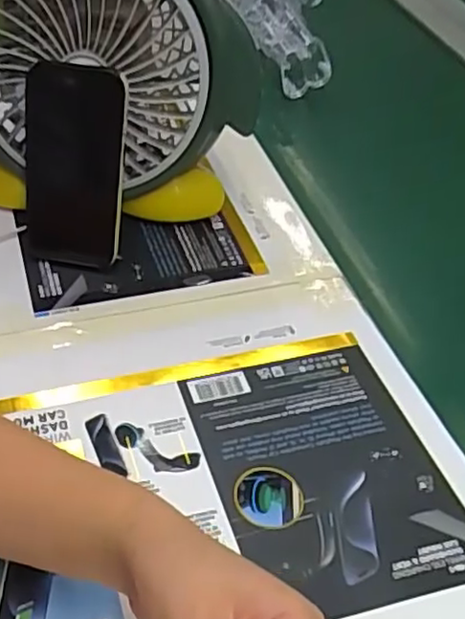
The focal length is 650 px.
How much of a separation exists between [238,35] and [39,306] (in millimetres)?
256

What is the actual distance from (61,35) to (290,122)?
13.13 inches

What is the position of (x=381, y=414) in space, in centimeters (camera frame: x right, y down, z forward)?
(10.0, 7.5, 46.6)

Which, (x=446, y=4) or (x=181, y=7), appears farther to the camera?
(x=446, y=4)

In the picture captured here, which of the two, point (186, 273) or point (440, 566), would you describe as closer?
point (440, 566)

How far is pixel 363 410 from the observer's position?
0.465 m

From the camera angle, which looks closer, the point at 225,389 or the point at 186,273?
the point at 225,389

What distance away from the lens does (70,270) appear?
1.758 feet

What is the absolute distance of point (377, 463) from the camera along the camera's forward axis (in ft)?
1.429

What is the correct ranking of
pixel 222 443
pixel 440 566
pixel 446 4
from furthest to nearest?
1. pixel 446 4
2. pixel 222 443
3. pixel 440 566

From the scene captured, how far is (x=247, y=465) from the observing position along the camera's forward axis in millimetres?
424

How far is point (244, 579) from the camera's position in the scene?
250mm

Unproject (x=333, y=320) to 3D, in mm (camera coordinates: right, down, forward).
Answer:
(74, 11, 517)

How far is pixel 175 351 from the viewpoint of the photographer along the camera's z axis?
0.484 m

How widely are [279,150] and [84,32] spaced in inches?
11.92

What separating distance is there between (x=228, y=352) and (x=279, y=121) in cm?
38.0

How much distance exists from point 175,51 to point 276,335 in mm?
220

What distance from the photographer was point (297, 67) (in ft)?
2.475

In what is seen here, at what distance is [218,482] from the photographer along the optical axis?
1.358 feet

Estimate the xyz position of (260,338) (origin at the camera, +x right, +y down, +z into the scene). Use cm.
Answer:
(1.9, 2.4, 50.0)

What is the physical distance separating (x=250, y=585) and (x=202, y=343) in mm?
257

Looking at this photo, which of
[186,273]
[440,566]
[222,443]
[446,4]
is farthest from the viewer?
[446,4]

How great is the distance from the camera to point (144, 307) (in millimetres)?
511
